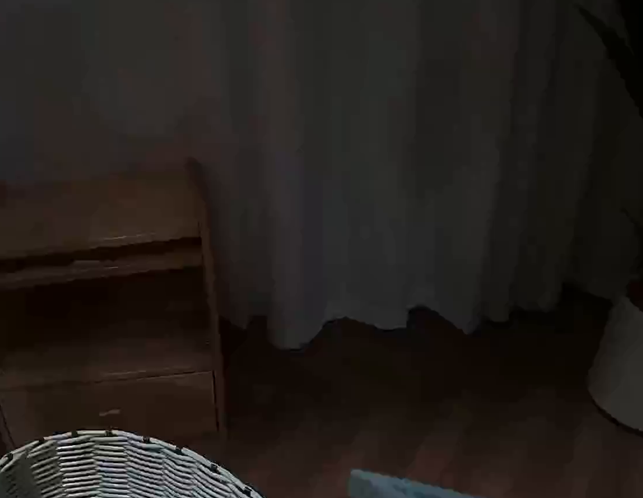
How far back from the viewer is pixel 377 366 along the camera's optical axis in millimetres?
1188

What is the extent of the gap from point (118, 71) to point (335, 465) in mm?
780

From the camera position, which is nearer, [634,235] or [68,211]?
[68,211]

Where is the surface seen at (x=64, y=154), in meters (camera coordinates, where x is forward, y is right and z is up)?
(1.000, -0.466, 0.189)

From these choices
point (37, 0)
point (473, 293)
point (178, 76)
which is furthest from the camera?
point (473, 293)

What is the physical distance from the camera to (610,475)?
3.163 ft

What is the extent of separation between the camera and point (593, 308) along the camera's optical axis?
1.392 metres

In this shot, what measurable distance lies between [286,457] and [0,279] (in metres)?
0.567

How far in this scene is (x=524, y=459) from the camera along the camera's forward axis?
0.991 m

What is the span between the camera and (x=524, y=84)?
110.8 cm

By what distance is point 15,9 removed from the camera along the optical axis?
2.843 ft

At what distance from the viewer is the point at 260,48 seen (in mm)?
969

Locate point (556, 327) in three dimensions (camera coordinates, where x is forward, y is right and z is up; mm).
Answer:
(1328, 515, -167)

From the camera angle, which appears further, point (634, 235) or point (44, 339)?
point (634, 235)

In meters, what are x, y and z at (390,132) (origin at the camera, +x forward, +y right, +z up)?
(1.078, 0.126, 0.207)

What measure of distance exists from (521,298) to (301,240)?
0.556m

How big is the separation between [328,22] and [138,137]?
386 mm

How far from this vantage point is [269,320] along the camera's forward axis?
4.001 feet

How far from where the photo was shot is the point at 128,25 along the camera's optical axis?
94.0cm

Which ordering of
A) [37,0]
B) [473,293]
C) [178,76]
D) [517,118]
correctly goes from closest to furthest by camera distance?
1. [37,0]
2. [178,76]
3. [517,118]
4. [473,293]

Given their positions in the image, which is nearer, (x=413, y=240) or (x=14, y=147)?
(x=14, y=147)

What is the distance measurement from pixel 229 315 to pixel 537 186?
2.238ft

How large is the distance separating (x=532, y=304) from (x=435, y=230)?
323 mm
